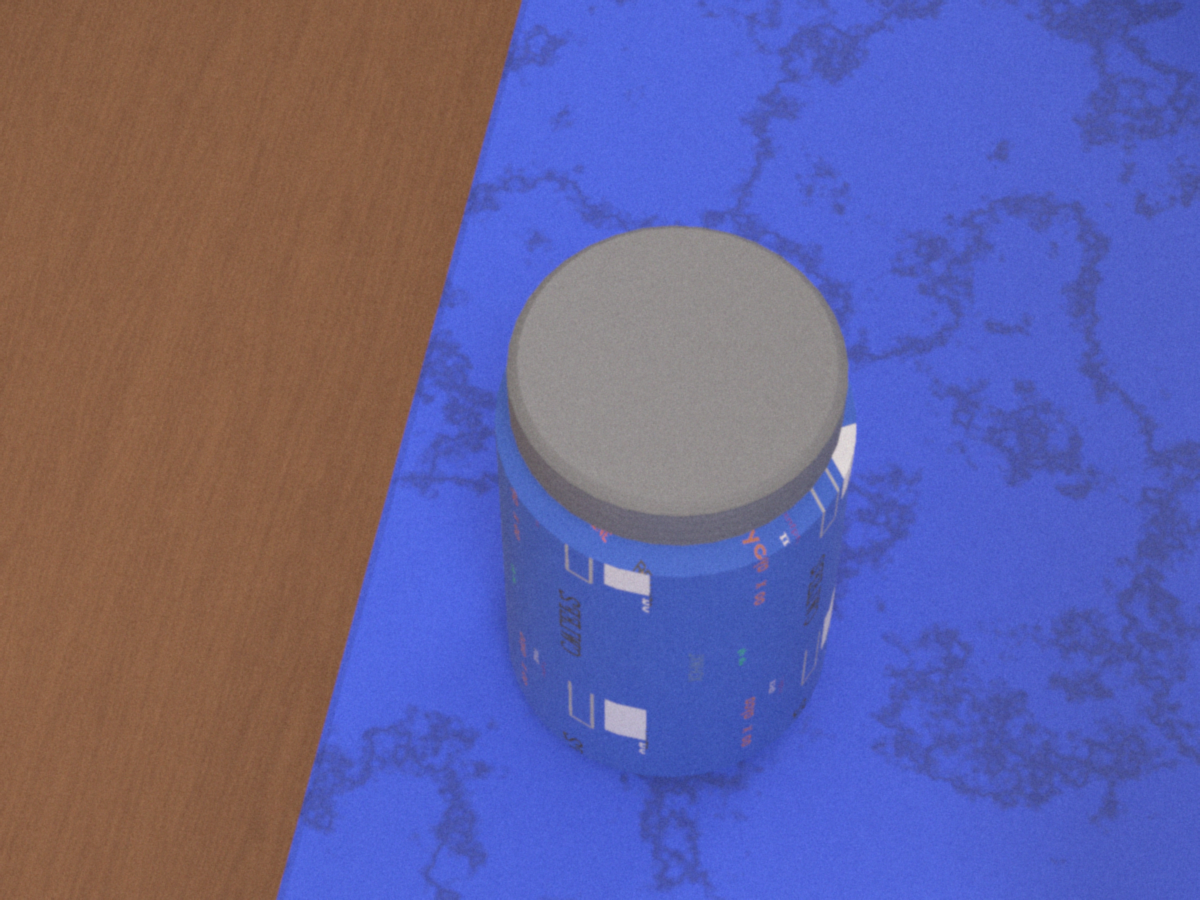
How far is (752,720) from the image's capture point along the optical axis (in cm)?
61.2

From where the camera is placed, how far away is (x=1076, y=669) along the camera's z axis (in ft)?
2.115

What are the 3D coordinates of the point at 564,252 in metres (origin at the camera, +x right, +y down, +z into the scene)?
(-0.008, -0.046, 0.699)

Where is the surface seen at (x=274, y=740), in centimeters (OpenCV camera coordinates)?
(-18.1, 16.1, 167.4)

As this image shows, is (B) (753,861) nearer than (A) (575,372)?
No

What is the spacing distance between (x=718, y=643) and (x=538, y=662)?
4.9 cm

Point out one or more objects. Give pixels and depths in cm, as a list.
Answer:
- jar [672, 497]: 53.5 cm

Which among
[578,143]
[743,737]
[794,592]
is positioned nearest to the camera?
[794,592]

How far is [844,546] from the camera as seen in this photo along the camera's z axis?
66.0 centimetres

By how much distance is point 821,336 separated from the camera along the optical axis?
21.71 inches

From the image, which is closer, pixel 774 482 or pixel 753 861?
pixel 774 482

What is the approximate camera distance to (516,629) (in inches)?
24.15

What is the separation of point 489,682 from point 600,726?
4.0cm

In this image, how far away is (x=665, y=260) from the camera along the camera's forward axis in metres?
0.560

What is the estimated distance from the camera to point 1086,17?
0.734 m

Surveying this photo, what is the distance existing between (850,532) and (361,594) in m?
0.108

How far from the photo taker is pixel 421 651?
0.647 meters

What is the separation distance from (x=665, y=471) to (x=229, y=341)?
1.293 m
